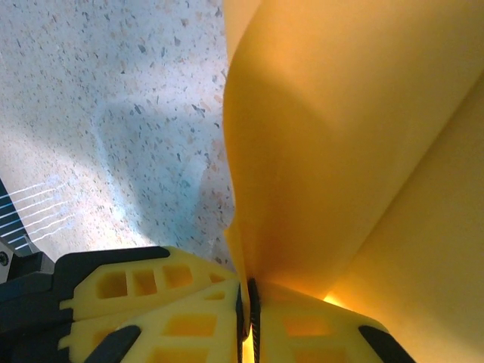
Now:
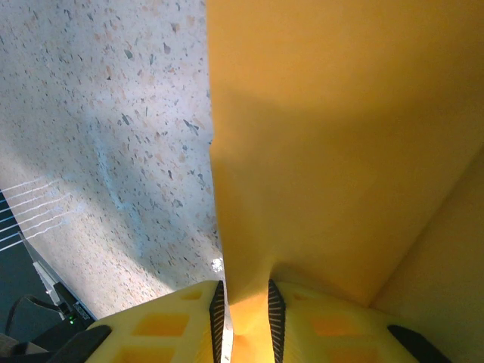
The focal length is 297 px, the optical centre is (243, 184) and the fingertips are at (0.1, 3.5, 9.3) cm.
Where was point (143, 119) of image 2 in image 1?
[154, 107]
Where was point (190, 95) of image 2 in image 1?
[197, 82]
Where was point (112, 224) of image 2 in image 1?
[122, 214]
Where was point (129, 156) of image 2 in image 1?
[140, 144]
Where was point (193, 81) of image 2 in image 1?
[201, 68]
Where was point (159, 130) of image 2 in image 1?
[169, 116]
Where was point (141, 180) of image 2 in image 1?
[151, 165]
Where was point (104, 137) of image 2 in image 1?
[117, 128]
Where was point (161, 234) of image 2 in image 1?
[169, 216]
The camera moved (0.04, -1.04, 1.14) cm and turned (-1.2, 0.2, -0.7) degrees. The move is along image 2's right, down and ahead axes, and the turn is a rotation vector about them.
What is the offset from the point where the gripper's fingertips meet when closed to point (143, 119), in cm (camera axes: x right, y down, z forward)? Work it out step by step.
In image 1: (154, 107)
Lens distortion: small
Without the rotation = (154, 107) rotated by (1.2, -0.2, 0.7) degrees = (153, 99)
Shift in y = 99 - 119 = -20 px
Pixels from centre = 99 - 184 = -85 px
Depth = (focal length · move down - pixels from centre · move ahead) / shift = (297 · (-1.04) - (-85) · 1.14) / (-20) = (-308.88 - (-96.9)) / (-20) = -211.98 / (-20) = 10.6 cm
Right of the camera = (x - centre x) · depth / focal length = (143 - 243) · 10.6 / 297 = -3.6 cm
Down from the camera = (y - centre y) · depth / focal length = (119 - 184) · 10.6 / 297 = -2.3 cm
Offset = (right, down, depth) - fingertips = (-3.6, -2.3, 10.6) - (0.1, 3.5, 9.3) = (-3.7, -5.8, 1.3) cm
Is that point where the fingertips would close? no
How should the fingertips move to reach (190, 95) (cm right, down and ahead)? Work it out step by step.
In image 1: (197, 82)
Lens distortion: small
Without the rotation = (197, 82) rotated by (1.2, -0.2, 0.7) degrees = (197, 74)
Shift in y = 74 - 95 = -21 px
Pixels from centre = 74 - 184 = -110 px
Depth = (focal length · move down - pixels from centre · move ahead) / shift = (297 · (-1.04) - (-110) · 1.14) / (-21) = (-308.88 - (-125.4)) / (-21) = -183.48 / (-21) = 8.7 cm
Right of the camera = (x - centre x) · depth / focal length = (190 - 243) · 8.7 / 297 = -1.6 cm
Down from the camera = (y - centre y) · depth / focal length = (95 - 184) · 8.7 / 297 = -2.6 cm
Offset = (right, down, depth) - fingertips = (-1.6, -2.6, 8.7) - (0.1, 3.5, 9.3) = (-1.7, -6.1, -0.6) cm
Is that point where the fingertips would close? no
